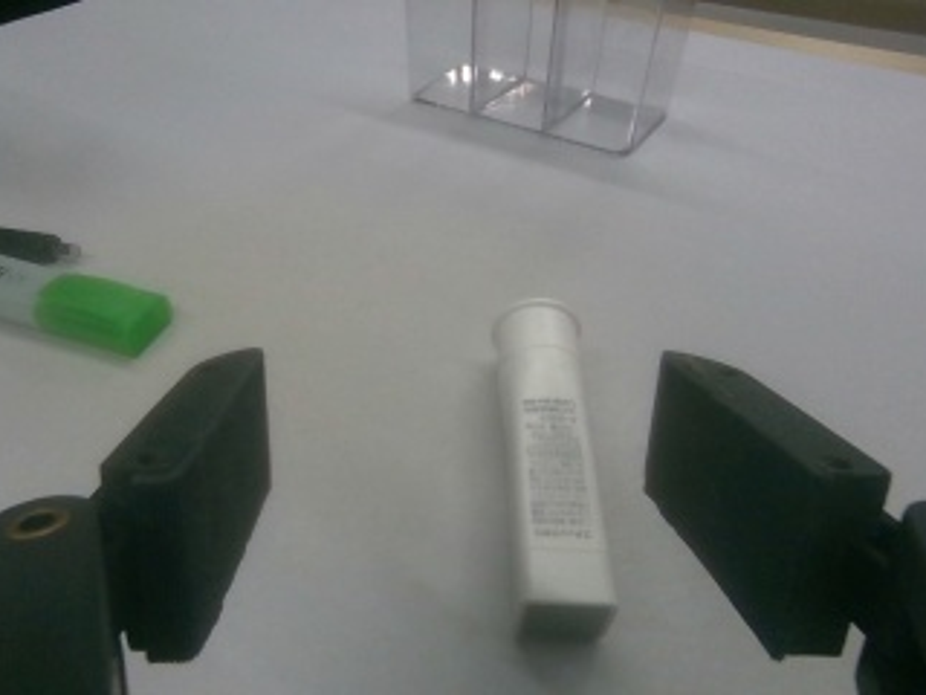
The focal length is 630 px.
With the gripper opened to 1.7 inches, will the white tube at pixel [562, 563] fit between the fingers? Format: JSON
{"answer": true}
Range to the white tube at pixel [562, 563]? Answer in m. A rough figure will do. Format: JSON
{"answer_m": 0.13}
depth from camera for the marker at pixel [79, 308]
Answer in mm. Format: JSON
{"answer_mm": 211}
